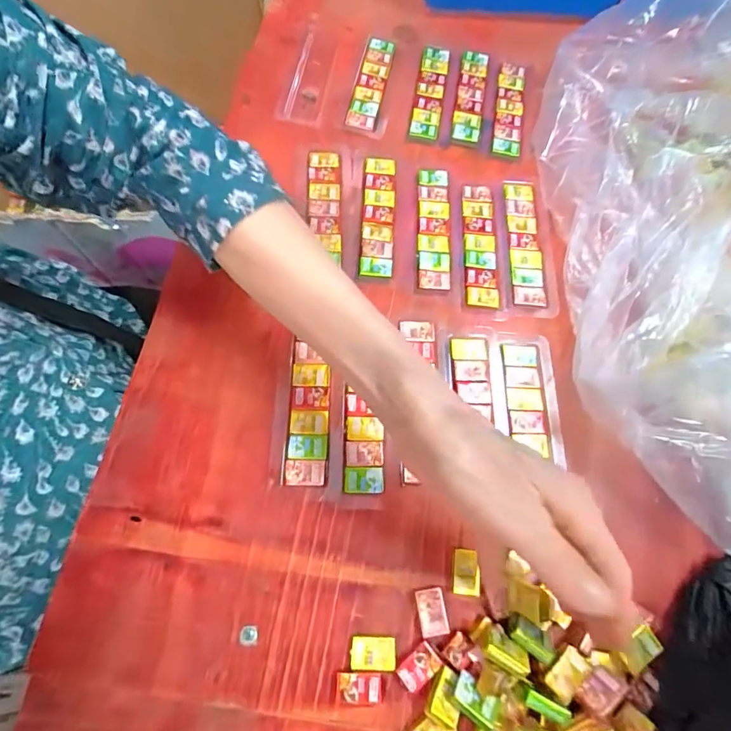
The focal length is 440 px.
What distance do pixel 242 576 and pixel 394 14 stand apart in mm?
554

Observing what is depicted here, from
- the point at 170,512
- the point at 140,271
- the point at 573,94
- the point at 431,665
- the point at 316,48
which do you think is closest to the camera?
the point at 431,665

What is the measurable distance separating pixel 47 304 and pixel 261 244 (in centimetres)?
21.9

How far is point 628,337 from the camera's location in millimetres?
299

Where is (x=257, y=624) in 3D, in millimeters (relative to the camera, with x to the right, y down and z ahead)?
(-65, 155, 266)

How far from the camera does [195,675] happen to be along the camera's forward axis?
0.254 metres

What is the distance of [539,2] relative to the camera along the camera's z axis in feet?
1.759

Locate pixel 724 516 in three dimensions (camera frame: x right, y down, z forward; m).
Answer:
(0.214, 0.090, 0.264)

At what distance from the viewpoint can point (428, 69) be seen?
0.439m

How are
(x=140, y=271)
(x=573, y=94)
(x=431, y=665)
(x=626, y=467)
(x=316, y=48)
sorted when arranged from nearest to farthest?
1. (x=431, y=665)
2. (x=626, y=467)
3. (x=573, y=94)
4. (x=316, y=48)
5. (x=140, y=271)

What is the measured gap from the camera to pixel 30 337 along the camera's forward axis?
12.12 inches

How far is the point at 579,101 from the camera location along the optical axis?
396 mm

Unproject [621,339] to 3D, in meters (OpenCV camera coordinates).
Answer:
(0.174, -0.017, 0.300)

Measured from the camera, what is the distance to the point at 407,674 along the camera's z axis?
253mm

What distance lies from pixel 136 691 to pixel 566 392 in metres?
0.338

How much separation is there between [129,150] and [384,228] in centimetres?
19.3

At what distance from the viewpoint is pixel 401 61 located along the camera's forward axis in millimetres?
451

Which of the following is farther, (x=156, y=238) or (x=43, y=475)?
(x=156, y=238)

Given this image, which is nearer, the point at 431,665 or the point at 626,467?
the point at 431,665

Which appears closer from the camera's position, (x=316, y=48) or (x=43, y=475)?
(x=43, y=475)

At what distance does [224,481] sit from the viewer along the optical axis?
0.293 meters

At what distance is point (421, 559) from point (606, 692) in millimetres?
119

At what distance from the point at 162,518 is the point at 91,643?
7.4 cm
